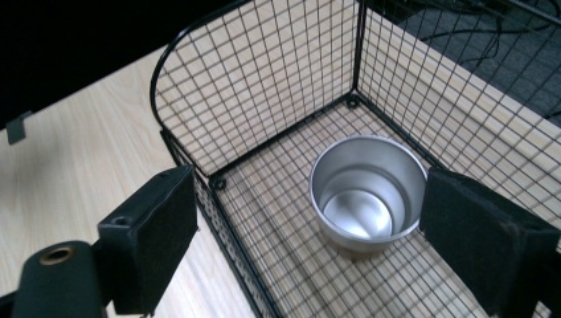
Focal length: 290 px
From the camera, how far is the point at x=315, y=107? Answer in centimeters. Answer: 34.6 cm
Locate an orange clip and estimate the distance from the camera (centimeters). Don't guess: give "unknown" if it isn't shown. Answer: unknown
